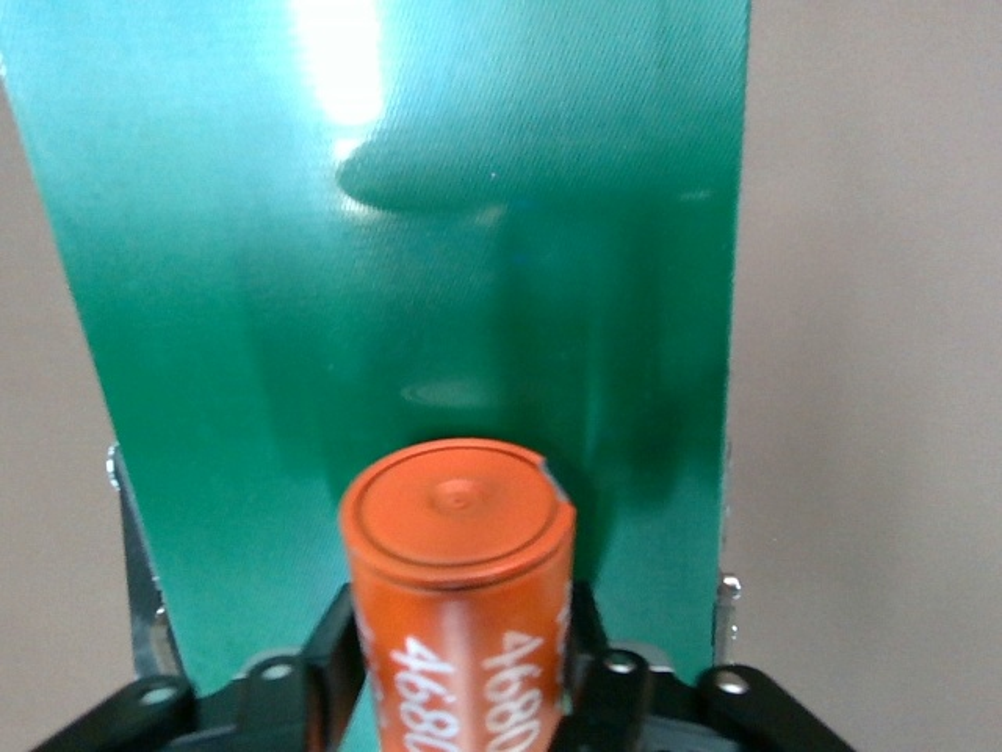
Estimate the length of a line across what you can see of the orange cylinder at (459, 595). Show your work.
Real span ~ 4.1 cm
Endpoints: (354, 595), (570, 595)
Apparent span = 570 - 354 = 216 px
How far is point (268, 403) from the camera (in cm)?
14.5
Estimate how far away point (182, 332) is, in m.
0.14
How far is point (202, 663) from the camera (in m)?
0.17
